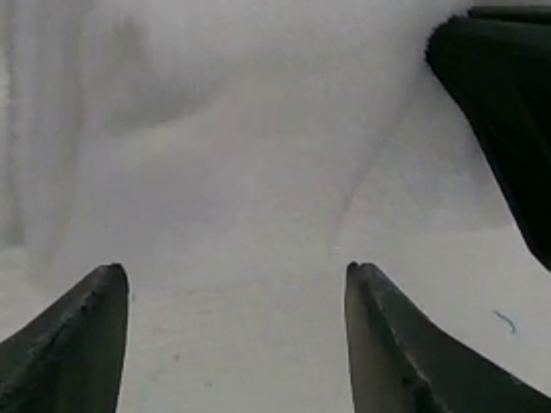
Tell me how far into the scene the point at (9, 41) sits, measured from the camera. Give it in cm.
The point at (9, 41) appears at a camera distance of 18.6 cm.

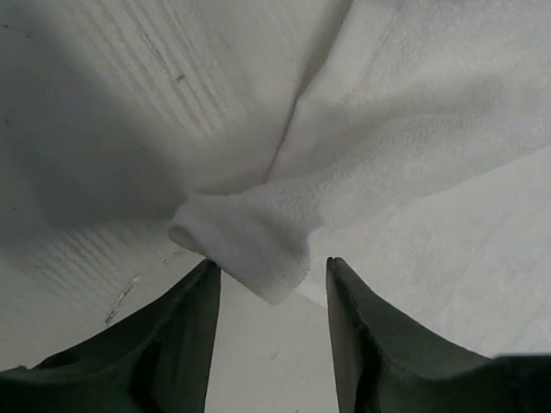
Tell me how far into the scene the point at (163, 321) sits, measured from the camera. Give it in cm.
The point at (163, 321) appears at a camera distance of 9.5 cm.

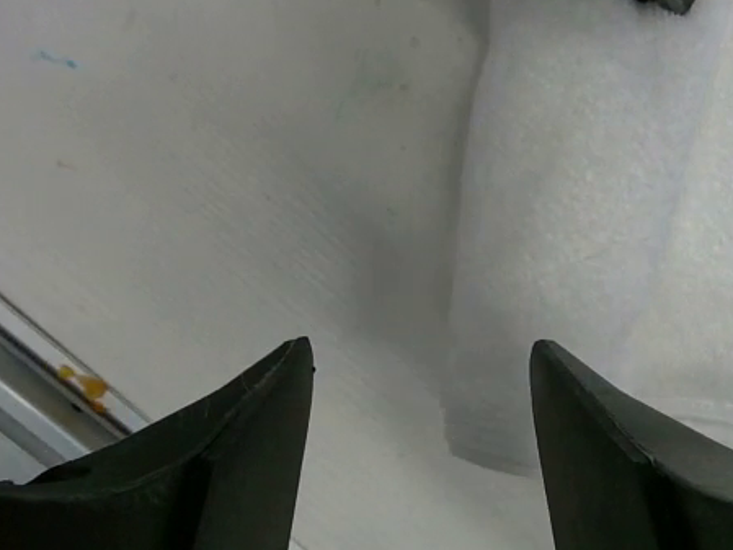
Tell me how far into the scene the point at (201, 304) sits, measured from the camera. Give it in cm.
The point at (201, 304) appears at a camera distance of 24.9 cm.

